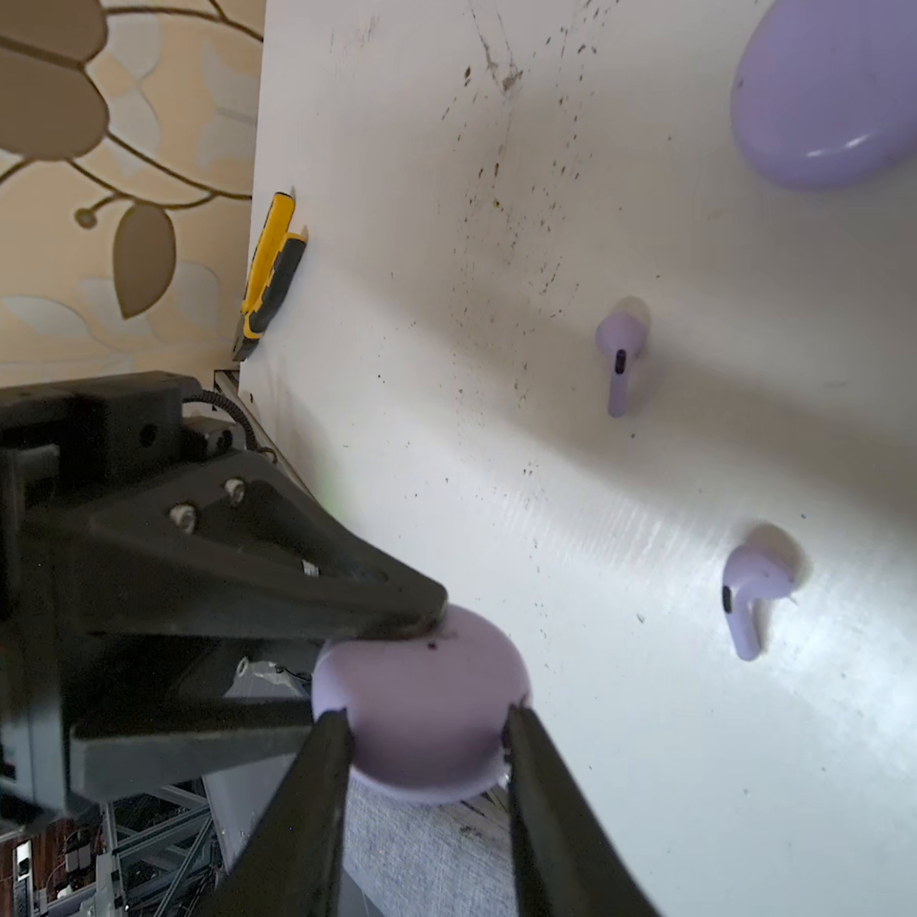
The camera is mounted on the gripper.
Looking at the gripper, you'd find the loose case at x=866, y=87 off to the right in this shot.
The photo shows the loose case at x=866, y=87, relative to the held case at x=422, y=682, on the right.
Looking at the image, the held case at x=422, y=682 is positioned relative to the loose case at x=866, y=87 in this vertical direction: down.
